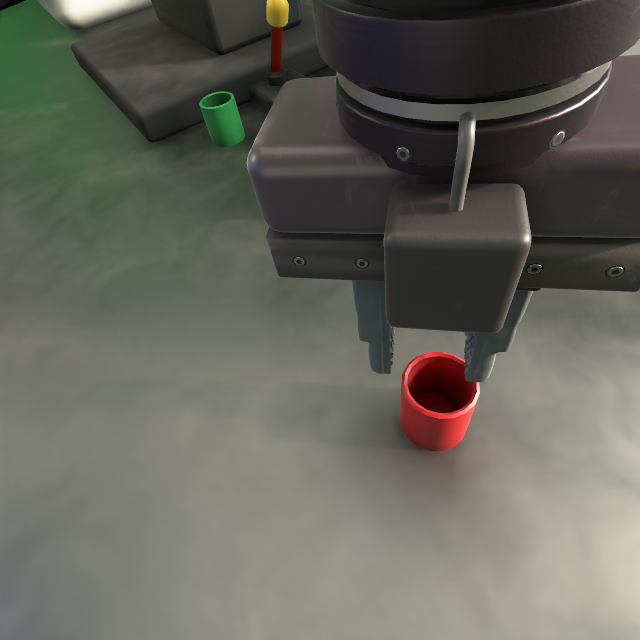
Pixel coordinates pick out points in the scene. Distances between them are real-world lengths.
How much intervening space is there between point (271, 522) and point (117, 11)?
1.044m

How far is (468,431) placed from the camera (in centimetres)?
24.6

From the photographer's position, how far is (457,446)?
0.793 feet

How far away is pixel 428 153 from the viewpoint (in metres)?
0.090

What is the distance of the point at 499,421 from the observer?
0.247 meters

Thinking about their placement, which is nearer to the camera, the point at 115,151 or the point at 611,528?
the point at 611,528

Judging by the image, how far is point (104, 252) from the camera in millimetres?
397

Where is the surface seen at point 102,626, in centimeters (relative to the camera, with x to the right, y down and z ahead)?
(-11.0, 15.5, 21.0)

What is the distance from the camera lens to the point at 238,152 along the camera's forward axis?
1.567 feet

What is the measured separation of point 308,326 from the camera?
310mm

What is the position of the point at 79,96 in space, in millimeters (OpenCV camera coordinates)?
(-373, -347, 644)

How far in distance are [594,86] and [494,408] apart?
0.201m

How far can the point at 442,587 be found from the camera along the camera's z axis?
0.202 metres

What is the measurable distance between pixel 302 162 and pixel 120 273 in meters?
0.321

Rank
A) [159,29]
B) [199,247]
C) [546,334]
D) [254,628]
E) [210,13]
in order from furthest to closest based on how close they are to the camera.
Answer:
1. [159,29]
2. [210,13]
3. [199,247]
4. [546,334]
5. [254,628]

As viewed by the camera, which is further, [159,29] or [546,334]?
[159,29]

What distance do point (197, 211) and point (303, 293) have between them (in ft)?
0.543

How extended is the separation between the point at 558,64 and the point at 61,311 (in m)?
0.388

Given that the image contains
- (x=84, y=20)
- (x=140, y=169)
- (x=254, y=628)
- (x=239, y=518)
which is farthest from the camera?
(x=84, y=20)

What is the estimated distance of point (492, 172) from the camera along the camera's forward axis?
0.094 metres

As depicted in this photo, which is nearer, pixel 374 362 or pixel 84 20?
pixel 374 362

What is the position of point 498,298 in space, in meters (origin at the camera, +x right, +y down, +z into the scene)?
(0.044, -0.005, 0.102)

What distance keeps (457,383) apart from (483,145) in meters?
0.175
